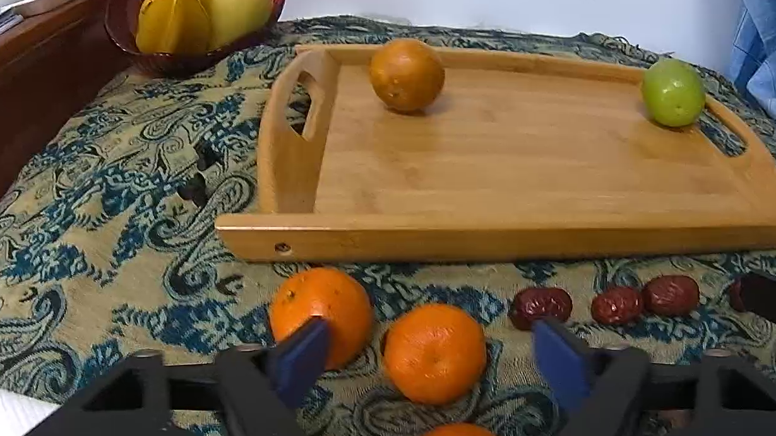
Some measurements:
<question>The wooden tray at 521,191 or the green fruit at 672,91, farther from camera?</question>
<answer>green fruit</answer>
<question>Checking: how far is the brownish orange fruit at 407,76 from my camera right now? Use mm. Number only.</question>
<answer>313</answer>
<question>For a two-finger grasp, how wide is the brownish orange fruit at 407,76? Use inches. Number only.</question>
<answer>2.2</answer>
